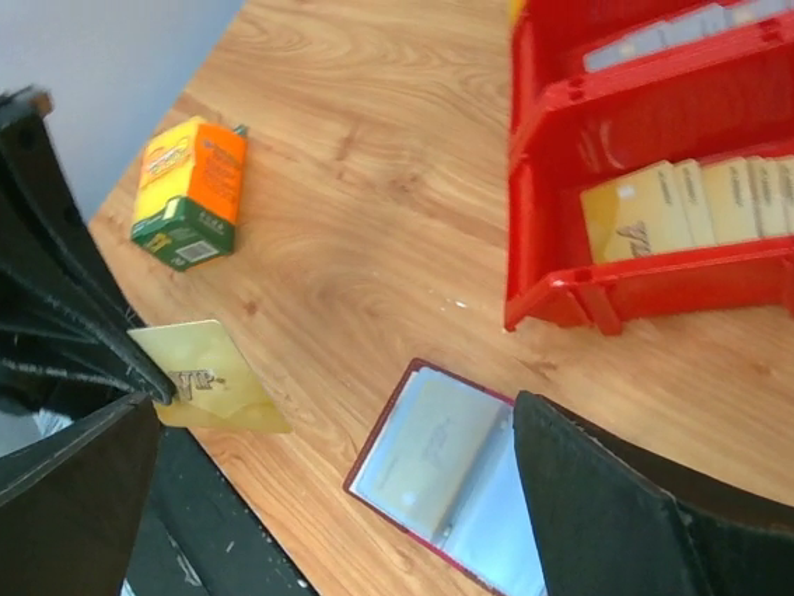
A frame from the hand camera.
Does a rightward nudge carry the green-and-orange small box at (193, 161) toward the centre or away from the centre of the image? -> Toward the centre
Is less or more of the green-and-orange small box at (193, 161) found on the photo's right half than on its left half? -> Less
If I poke the tan credit card at (726, 175) on its right side, will it slide toward the centre of the photo? -> Yes
